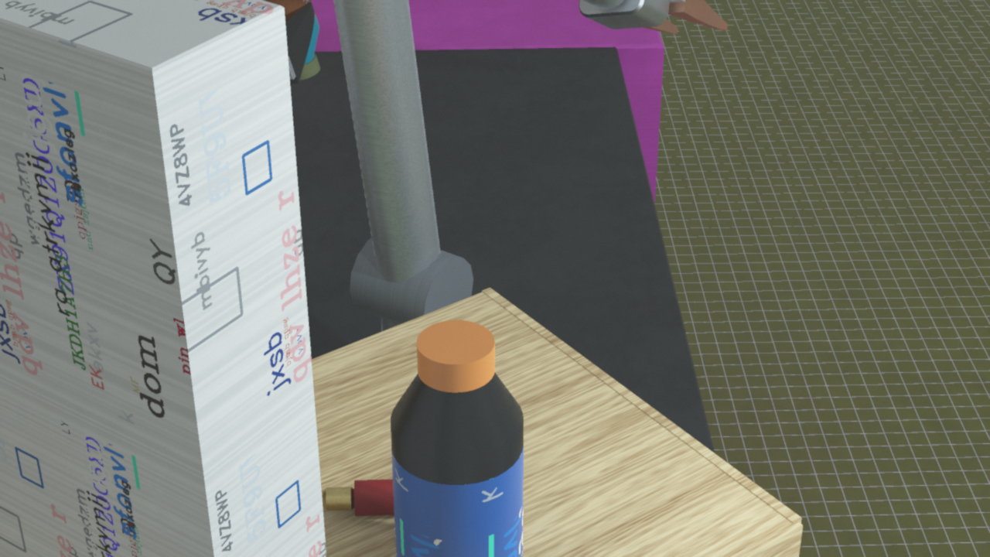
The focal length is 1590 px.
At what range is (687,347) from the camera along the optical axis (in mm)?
1333

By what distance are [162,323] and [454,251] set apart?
3.258 ft

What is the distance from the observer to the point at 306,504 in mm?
553

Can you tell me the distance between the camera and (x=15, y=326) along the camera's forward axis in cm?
52.3

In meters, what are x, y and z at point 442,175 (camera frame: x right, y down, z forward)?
(-0.052, -0.102, 1.588)

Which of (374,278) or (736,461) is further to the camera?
(736,461)

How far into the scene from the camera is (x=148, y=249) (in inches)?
18.16

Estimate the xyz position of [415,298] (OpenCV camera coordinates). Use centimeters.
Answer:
(-5.9, 1.5, 117.4)

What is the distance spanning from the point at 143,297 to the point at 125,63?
78 mm

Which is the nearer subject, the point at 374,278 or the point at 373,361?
the point at 373,361

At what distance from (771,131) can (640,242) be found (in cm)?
199.6

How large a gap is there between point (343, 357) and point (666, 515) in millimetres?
196

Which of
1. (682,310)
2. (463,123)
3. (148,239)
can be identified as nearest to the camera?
(148,239)

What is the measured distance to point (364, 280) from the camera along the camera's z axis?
3.929ft

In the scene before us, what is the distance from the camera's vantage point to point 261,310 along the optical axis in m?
0.497

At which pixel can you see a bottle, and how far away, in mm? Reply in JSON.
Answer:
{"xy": [457, 451], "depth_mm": 605}

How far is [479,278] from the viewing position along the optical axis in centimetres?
142.5

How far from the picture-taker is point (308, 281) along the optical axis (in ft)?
4.665
